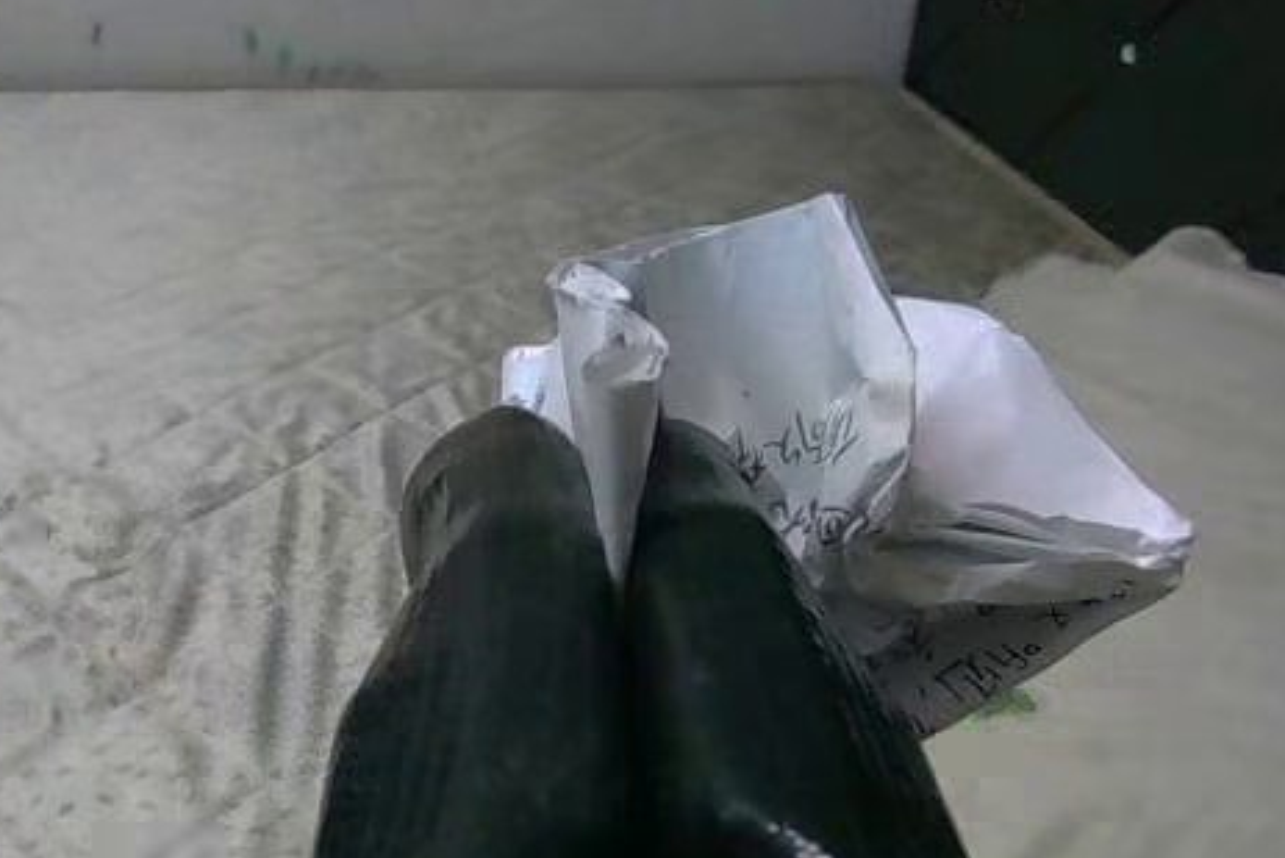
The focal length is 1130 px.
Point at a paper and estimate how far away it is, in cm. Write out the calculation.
Pixel: (969, 531)
Opposite edges: (570, 261), (1065, 651)
Span in pixels = √((1065 − 570)² + (651 − 261)²) = 630 px
Actual span ≈ 5.9 cm
Depth = focal length × actual span ÷ span in pixels = 1130 × 5.9 ÷ 630 = 10.6 cm
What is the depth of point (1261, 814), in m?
0.396
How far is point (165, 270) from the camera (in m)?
0.963
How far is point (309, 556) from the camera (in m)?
0.673
